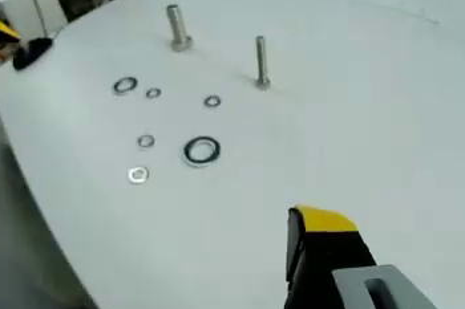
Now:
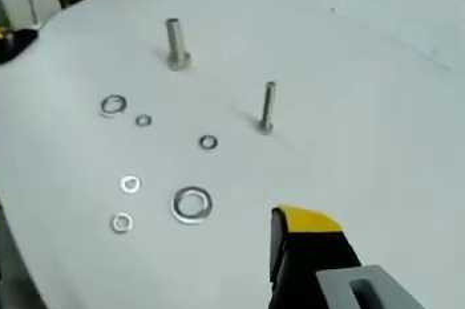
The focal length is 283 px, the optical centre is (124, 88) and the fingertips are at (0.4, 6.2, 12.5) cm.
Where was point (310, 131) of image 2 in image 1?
[305, 84]
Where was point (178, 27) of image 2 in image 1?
[178, 12]
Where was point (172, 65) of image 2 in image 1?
[175, 48]
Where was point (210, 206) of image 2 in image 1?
[218, 150]
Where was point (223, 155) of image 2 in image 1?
[227, 111]
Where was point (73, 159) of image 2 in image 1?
[91, 131]
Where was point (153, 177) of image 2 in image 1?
[164, 133]
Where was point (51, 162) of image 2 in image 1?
[71, 137]
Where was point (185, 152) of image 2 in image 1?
[193, 111]
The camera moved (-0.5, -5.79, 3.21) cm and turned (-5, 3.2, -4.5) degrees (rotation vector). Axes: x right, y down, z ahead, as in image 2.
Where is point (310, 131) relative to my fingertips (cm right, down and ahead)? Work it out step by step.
Same point in image 1: (305, 84)
Lens distortion: too large to triangulate
Estimated depth ≈ 23.9 cm
Right of the camera ≈ 18.8 cm
Down from the camera ≈ 4.4 cm
Offset = (right, down, depth) - fingertips = (18.8, 4.4, 23.9) - (0.4, 6.2, 12.5) = (18.4, -1.8, 11.4) cm
Is that point where the fingertips would close? no
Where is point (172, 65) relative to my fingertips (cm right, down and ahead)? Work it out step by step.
Same point in image 1: (175, 48)
Lens distortion: small
Without the rotation = (175, 48) rotated by (5, -3.2, 4.5) degrees = (163, 26)
Disparity in y = 26 - 65 = -39 px
Pixels from centre = 26 - 88 = -62 px
Depth = (focal length * move down - pixels from centre * move ahead) / disparity = (283 * (-5.79) - (-62) * 3.21) / (-39) = (-1638.57 - (-199.02)) / (-39) = -1439.55 / (-39) = 36.9 cm
Right of the camera = (x - centre x) * depth / focal length = (172 - 124) * 36.9 / 283 = 6.3 cm
Down from the camera = (y - centre y) * depth / focal length = (65 - 88) * 36.9 / 283 = -3.0 cm
Offset = (right, down, depth) - fingertips = (6.3, -3.0, 36.9) - (0.4, 6.2, 12.5) = (5.9, -9.2, 24.4) cm
Is that point where the fingertips would close? no
